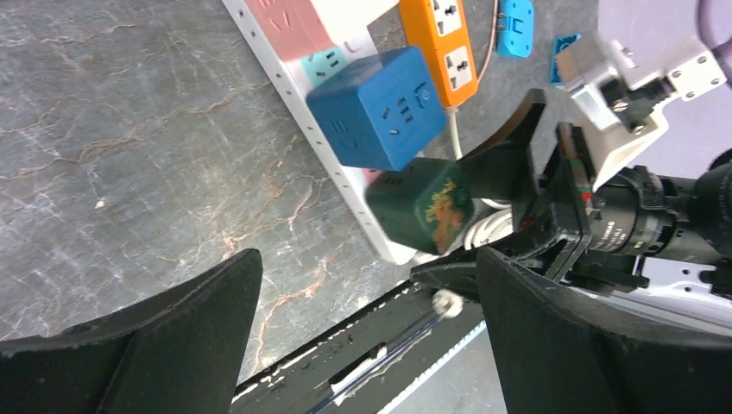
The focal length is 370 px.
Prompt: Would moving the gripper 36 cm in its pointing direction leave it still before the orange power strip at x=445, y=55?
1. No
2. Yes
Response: 1

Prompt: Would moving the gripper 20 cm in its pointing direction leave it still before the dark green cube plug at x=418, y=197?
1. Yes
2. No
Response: 2

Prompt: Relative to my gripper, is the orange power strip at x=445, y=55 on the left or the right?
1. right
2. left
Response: 1

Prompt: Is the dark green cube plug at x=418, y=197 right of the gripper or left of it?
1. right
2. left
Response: 1

